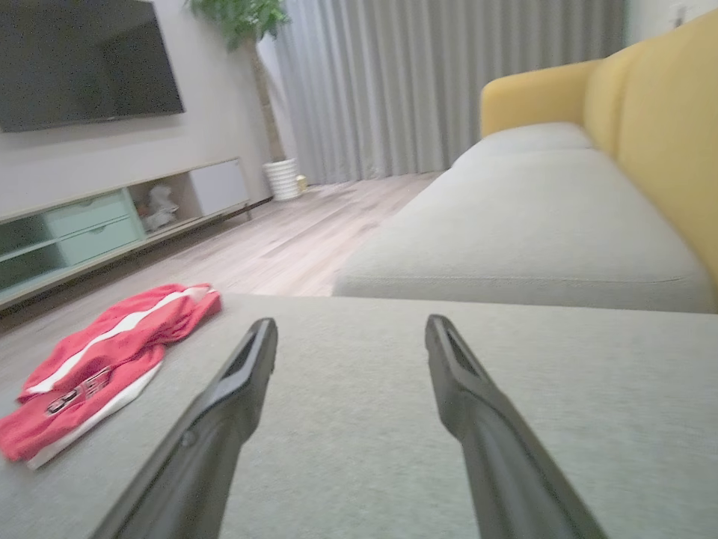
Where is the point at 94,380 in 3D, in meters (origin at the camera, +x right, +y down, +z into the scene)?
(-0.253, 0.106, 0.333)

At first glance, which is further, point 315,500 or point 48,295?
point 48,295

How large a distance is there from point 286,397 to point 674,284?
496mm

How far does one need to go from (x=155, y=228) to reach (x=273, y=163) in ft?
4.67

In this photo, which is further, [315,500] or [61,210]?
[61,210]

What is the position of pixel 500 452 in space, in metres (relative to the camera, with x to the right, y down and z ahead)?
(0.026, 0.033, 0.065)

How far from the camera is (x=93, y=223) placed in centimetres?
195.0

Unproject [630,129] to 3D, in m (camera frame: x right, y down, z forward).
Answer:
(0.777, -0.400, 1.090)

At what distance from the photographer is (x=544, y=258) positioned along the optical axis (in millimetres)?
538

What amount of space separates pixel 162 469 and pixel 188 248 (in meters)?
2.70

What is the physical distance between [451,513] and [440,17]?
3.87 m

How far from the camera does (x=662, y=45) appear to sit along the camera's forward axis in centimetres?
91.2

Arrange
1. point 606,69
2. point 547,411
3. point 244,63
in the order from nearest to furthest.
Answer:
point 547,411
point 606,69
point 244,63

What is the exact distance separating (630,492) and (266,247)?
2.15 metres

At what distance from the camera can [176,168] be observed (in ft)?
9.08

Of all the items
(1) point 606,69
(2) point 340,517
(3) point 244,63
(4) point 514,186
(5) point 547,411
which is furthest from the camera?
(3) point 244,63

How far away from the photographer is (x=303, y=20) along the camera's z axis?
368.7 cm

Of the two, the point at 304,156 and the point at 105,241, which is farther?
the point at 304,156

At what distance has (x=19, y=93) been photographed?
1.84 m

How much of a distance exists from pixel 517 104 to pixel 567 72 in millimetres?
309

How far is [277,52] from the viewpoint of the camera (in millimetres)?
3887

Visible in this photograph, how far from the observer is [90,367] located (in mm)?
341

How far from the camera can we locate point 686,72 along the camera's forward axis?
0.69 metres
